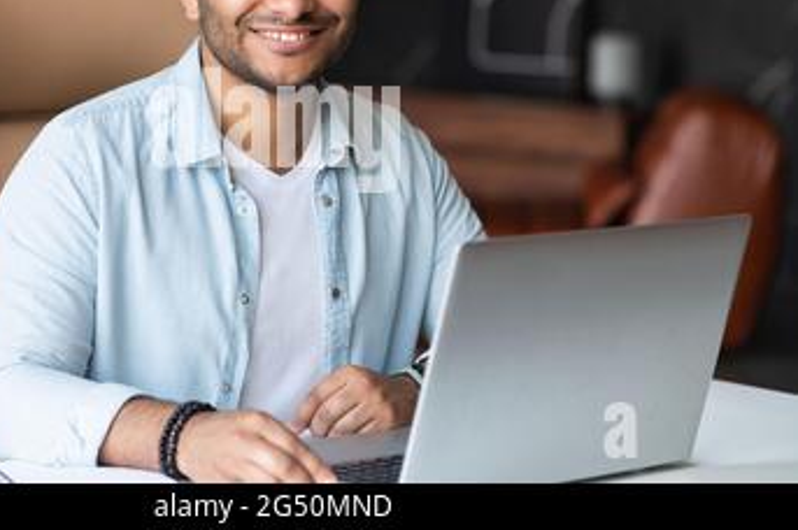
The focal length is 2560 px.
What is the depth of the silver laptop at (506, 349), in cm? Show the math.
Edge pixels: (309, 440), (707, 401)
Physical span ≈ 27.8 cm
Span in the image = √((707 − 309)² + (440 − 401)²) = 400 px
Distance = focal length × physical span / span in the image = 2560 × 27.8 / 400 = 177.9 cm
